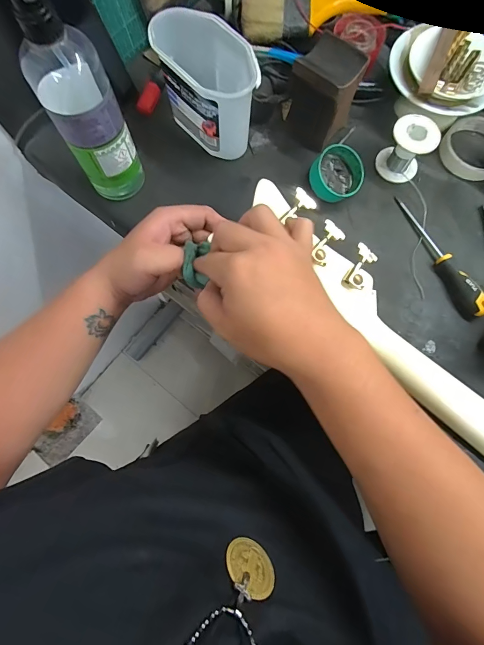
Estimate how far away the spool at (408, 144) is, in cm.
41.6
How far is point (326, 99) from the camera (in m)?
0.38
